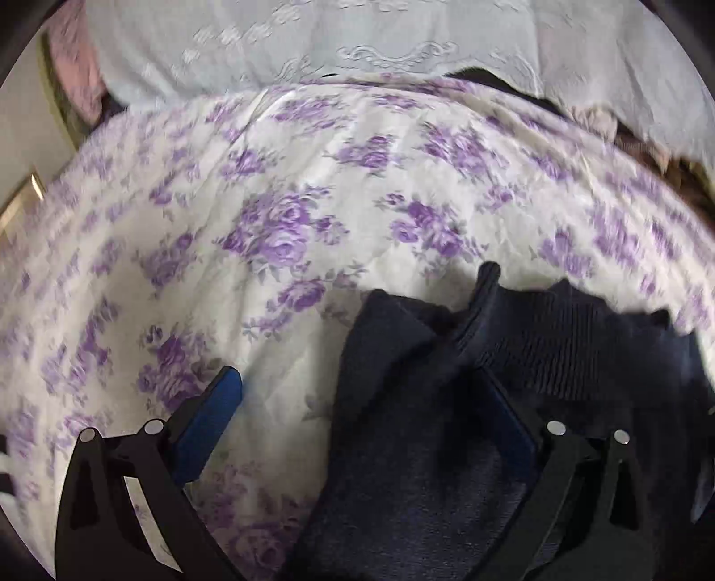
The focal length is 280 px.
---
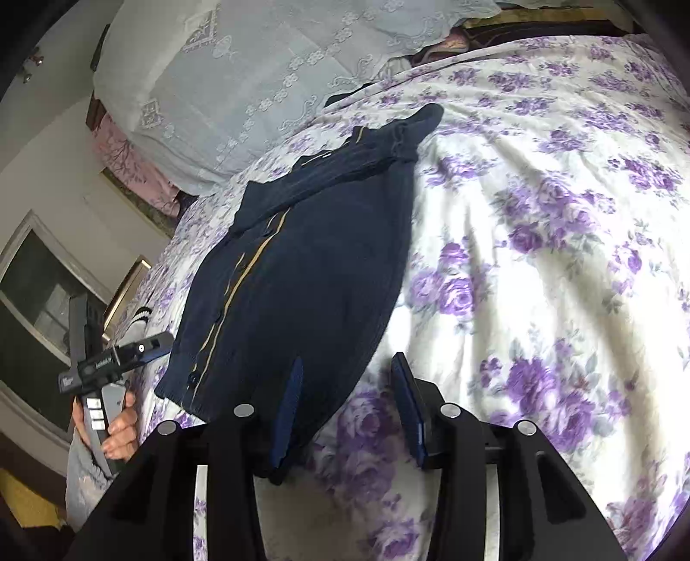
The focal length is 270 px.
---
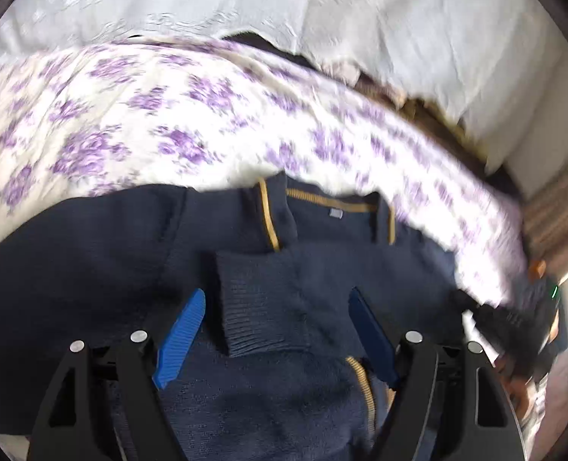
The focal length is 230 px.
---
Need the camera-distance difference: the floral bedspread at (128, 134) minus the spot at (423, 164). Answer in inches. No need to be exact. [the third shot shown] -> -7 in, approximately.
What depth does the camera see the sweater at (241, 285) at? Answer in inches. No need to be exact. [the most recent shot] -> 5 in, roughly.
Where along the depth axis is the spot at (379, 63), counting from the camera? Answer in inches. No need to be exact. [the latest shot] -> It's about 15 in away.
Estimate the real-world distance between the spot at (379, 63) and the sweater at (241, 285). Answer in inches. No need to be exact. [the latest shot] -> 20 in
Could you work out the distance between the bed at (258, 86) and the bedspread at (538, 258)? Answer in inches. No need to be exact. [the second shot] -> My estimate is 35 in.
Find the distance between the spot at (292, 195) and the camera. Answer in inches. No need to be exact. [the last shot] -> 8 in, roughly.
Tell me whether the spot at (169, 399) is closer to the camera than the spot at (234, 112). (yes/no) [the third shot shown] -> yes
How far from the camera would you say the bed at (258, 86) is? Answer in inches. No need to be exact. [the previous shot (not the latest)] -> Roughly 24 in.
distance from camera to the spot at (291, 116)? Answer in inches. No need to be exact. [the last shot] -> Its depth is about 11 in.
